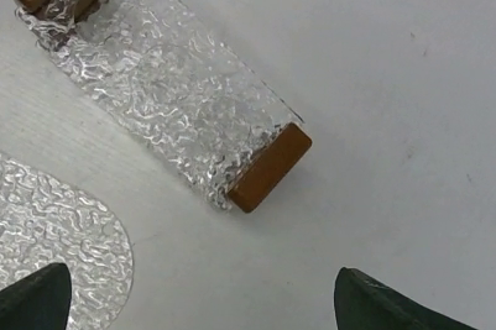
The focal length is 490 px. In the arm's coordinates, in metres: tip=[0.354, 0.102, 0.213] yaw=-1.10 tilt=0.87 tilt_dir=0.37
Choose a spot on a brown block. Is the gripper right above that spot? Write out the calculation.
Brown block: at (291, 143)
Spot straight below the gripper: (172, 240)
Offset right in the picture ≈ 0.067 m
Offset up in the picture ≈ 0.060 m
Picture right, in the arm's axes = (cos(yaw), sin(yaw)) = (cos(-1.10), sin(-1.10)) = (0.454, -0.891)
Picture up, in the arm's axes = (-sin(yaw), cos(yaw)) = (0.891, 0.454)
Move = offset right * picture right + offset up * picture up = 0.067 * (0.454, -0.891) + 0.060 * (0.891, 0.454) = (0.084, -0.032) m
Target = tip + move = (0.354, 0.102) + (0.084, -0.032) = (0.438, 0.070) m
Distance to move = sqrt(0.084^2 + (-0.032)^2) = 0.090 m
Lined up (within 0.02 m)? 0.090 >= 0.02, so no
